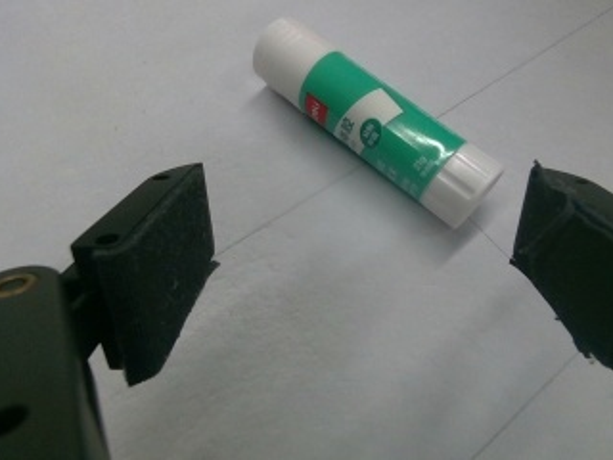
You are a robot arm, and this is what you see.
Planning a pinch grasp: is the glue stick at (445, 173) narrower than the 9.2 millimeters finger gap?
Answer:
no
